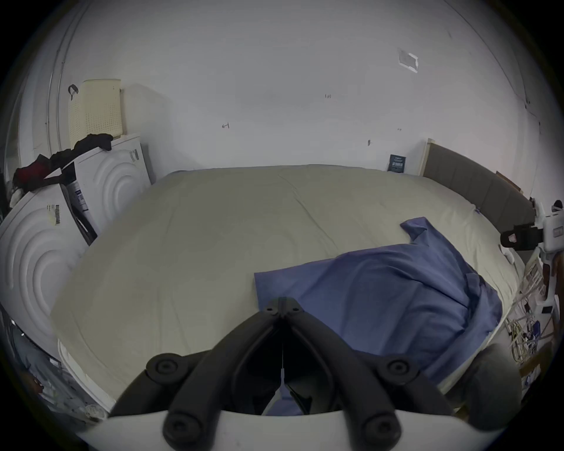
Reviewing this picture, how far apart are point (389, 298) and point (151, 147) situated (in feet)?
4.875

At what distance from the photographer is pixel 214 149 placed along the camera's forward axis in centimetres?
95.8

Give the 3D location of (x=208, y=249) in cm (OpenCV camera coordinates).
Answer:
(-17.8, 5.6, 37.6)

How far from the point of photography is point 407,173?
1.121 metres

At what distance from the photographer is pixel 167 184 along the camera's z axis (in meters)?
0.736

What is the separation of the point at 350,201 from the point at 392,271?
325 mm

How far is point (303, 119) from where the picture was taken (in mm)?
894

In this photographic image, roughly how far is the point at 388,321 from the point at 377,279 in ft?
0.319

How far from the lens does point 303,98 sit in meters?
0.815

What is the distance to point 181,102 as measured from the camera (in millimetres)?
742

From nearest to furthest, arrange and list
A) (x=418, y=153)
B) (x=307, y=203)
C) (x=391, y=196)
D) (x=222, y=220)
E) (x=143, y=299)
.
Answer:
1. (x=143, y=299)
2. (x=222, y=220)
3. (x=307, y=203)
4. (x=391, y=196)
5. (x=418, y=153)

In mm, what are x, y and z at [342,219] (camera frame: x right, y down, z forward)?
(184, -21, 484)

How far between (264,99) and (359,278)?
3.381 feet

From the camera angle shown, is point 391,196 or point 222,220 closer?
point 222,220

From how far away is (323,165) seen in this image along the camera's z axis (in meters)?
0.970

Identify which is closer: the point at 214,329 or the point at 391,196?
the point at 214,329

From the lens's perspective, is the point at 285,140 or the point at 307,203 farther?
the point at 285,140

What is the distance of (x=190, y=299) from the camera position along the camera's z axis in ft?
0.870

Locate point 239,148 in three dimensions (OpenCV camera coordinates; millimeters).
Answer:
(-273, -496, 971)

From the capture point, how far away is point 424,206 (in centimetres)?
57.8

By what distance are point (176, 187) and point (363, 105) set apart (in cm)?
122.4

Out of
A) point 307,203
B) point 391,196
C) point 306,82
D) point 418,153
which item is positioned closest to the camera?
point 307,203

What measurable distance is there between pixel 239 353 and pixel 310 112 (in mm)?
1124
